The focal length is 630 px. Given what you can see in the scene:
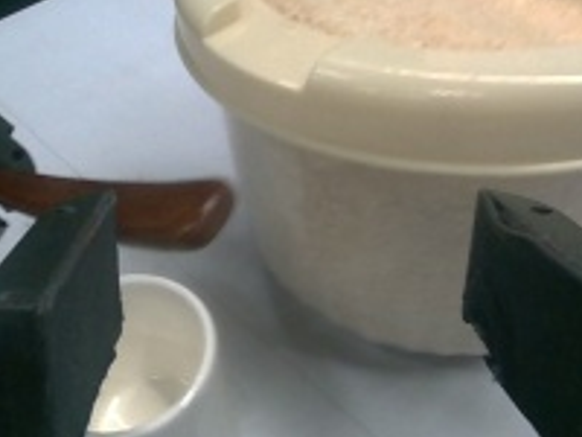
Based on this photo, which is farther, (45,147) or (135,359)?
(45,147)

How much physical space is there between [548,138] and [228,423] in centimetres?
14.5

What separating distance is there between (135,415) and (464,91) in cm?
18.6

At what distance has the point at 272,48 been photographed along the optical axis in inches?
6.99

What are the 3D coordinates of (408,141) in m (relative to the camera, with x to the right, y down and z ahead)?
(0.029, -0.019, 0.161)

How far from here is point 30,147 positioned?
394 millimetres

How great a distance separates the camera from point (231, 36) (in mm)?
185

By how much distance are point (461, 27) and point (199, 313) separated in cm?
12.2

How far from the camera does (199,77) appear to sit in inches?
7.74

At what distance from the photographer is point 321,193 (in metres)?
0.20

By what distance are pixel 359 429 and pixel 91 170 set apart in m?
0.22

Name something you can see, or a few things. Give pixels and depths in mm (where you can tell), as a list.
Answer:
- small white cup (152, 409)
- cream container (499, 56): 160 mm

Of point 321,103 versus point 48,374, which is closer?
point 48,374

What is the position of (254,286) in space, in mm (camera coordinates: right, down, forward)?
(-18, 33, 307)

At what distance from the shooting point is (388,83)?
15.7 centimetres

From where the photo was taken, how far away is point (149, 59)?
456 mm

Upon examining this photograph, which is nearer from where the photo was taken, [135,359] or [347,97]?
[347,97]

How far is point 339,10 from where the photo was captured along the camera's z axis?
189 millimetres
